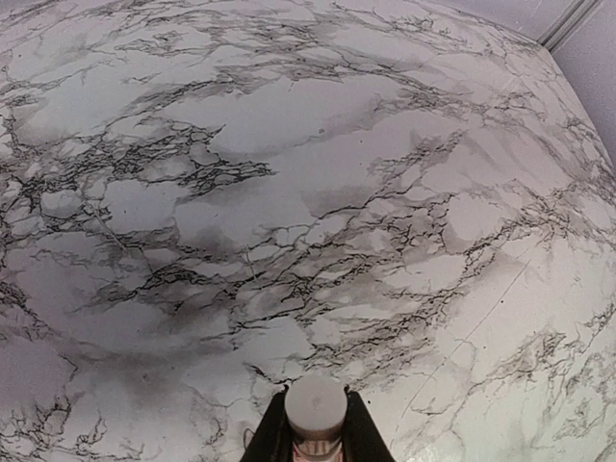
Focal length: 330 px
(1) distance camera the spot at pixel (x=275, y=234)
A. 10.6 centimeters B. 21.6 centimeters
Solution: B.
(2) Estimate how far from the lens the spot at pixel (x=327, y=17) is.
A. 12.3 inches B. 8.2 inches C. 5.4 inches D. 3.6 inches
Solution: A.
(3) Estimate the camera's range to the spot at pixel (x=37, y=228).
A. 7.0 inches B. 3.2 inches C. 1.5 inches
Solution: A.
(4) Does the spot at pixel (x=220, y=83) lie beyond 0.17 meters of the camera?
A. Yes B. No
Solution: A.
